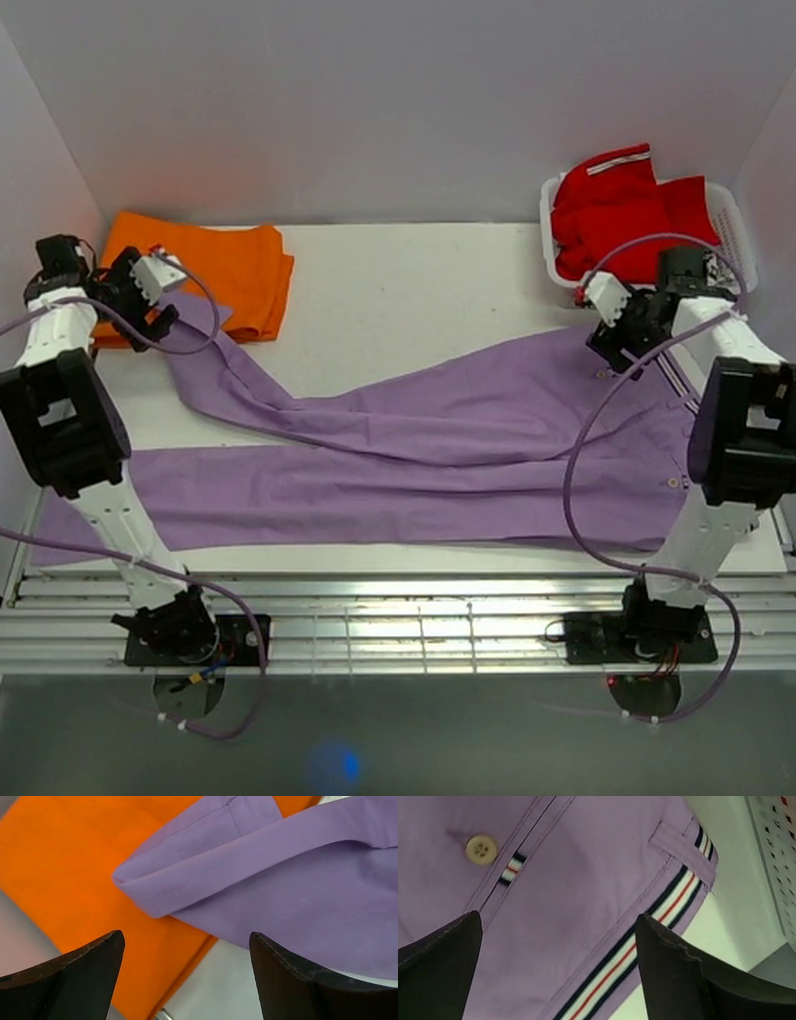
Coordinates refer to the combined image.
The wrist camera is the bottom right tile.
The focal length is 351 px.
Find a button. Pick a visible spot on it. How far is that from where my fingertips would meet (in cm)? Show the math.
Where the fingertips would meet: pixel (557, 922), depth ≈ 14.9 cm
Button: pixel (481, 849), depth ≈ 17.7 cm
Forward = object depth - fingertip depth = 17.7 - 14.9 = 2.8 cm
Right of the fingertips ≈ -4.0 cm
Down from the fingertips ≈ -3.4 cm
Distance = √(forward² + right² + down²) = √(2.8² + (-4.0)² + (-3.4)²) = 5.9 cm
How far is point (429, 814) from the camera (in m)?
0.163
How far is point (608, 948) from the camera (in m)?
0.220
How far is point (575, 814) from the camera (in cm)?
18.4
